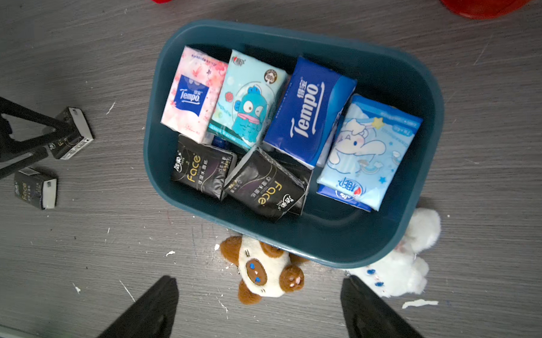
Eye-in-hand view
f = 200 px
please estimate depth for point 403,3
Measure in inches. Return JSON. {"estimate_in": 7.7}
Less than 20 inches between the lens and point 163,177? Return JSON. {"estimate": true}
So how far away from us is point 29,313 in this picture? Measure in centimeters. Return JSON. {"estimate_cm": 38.2}
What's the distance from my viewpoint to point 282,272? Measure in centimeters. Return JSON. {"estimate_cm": 21.2}
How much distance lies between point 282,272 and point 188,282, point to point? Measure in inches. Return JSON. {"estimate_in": 6.2}
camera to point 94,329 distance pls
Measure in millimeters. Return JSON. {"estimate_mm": 340}
